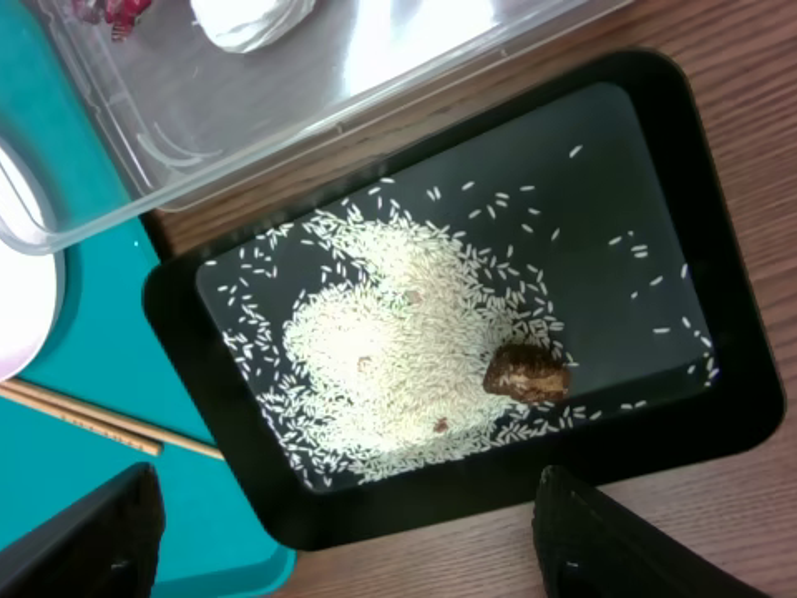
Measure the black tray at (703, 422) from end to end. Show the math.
Actual size ≈ 27.5 cm
Endpoints: (195, 400), (733, 235)
Apparent size = √((733 - 195)² + (400 - 235)²) = 563 px
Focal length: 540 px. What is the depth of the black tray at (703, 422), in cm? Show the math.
Distance = focal length × actual size / apparent size = 540 × 27.5 / 563 = 26.4 cm
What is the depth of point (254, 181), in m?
0.296
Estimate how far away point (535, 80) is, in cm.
25.1
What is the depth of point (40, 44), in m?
0.294
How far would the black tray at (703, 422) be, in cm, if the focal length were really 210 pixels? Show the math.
Distance = focal length × actual size / apparent size = 210 × 27.5 / 563 = 10.3 cm
